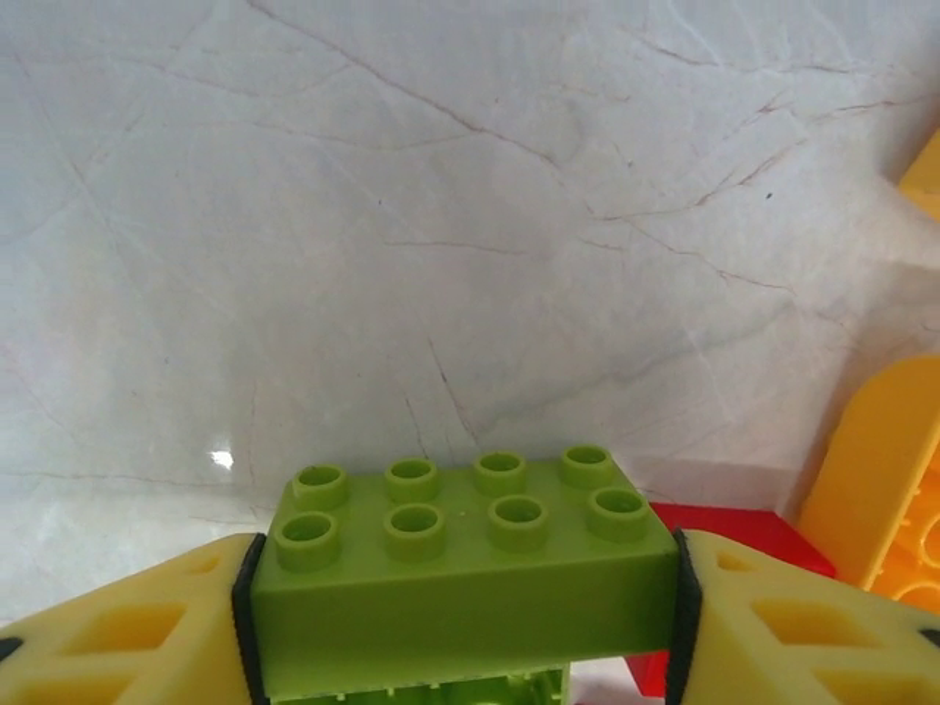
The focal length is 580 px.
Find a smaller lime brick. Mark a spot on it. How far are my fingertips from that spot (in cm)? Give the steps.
Where the fingertips would meet: at (466, 572), depth ≈ 9.3 cm
Smaller lime brick: at (416, 573), depth ≈ 8.4 cm
Forward = object depth - fingertip depth = 8.4 - 9.3 = -0.9 cm
Right of the fingertips ≈ -0.7 cm
Down from the fingertips ≈ -0.3 cm
Straight-line distance = √(forward² + right² + down²) = √((-0.9)² + (-0.7)² + (-0.3)²) = 1.2 cm
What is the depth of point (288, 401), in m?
0.10
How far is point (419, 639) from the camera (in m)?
0.09
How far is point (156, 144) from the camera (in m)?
0.09
